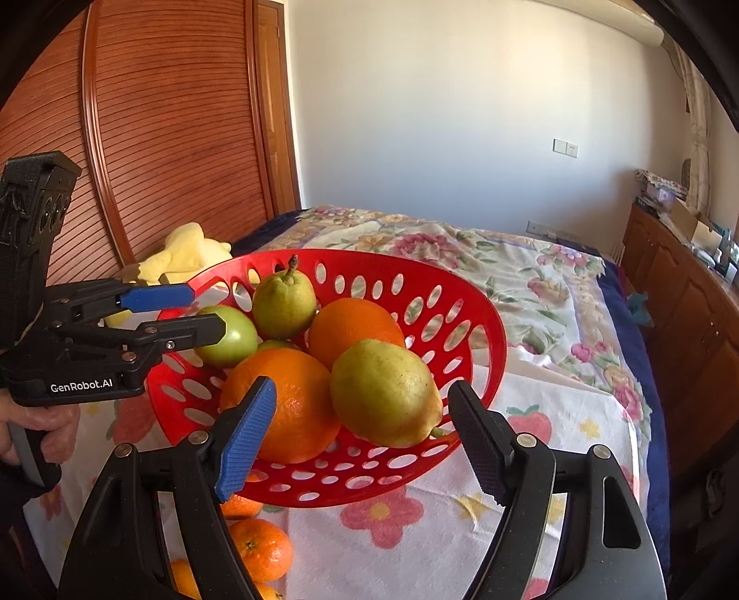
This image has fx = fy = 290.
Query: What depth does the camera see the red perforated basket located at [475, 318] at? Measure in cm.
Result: Approximately 19.0 cm
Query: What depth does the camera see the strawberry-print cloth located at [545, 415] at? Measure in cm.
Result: Approximately 20.9 cm
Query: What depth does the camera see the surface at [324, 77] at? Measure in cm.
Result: Approximately 154.8 cm
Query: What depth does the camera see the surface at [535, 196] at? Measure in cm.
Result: Approximately 152.4 cm
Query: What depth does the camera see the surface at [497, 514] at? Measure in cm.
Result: Approximately 14.9 cm
